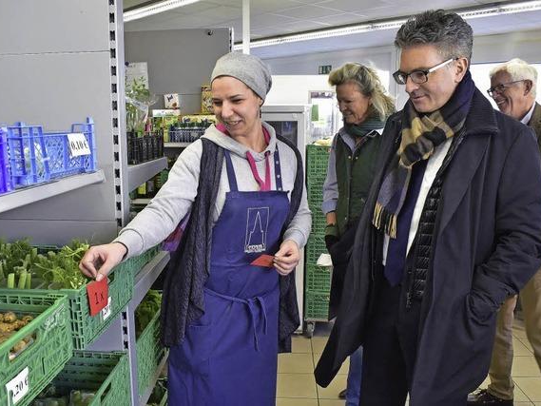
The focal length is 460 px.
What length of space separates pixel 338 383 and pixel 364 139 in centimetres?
182

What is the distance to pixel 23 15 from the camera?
150cm

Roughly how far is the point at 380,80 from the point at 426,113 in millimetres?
844

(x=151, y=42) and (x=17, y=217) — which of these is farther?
(x=151, y=42)

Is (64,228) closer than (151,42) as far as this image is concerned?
Yes

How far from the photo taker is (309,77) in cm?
480

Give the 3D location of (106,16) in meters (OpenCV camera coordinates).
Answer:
(-0.53, -0.60, 1.48)

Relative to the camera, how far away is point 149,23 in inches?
357

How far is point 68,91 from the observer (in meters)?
1.53

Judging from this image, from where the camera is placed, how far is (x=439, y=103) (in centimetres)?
159

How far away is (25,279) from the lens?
4.05 ft

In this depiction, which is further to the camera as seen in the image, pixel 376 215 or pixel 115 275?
pixel 376 215

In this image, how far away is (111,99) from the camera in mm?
1532

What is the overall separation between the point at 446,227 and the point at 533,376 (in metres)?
2.56

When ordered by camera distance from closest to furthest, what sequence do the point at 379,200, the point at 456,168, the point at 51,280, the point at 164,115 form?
the point at 51,280 < the point at 456,168 < the point at 379,200 < the point at 164,115

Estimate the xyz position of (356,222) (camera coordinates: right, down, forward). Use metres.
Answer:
(0.44, 0.10, 2.40)

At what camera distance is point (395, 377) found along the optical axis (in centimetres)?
193

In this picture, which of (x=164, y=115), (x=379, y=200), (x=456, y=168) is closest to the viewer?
(x=456, y=168)

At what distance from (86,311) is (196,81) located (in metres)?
2.76

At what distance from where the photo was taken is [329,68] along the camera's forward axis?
9.24 metres

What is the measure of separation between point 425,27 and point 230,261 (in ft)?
3.47

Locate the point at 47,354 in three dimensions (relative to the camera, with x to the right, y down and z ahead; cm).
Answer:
(-49, 33, 101)

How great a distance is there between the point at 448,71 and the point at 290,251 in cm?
83
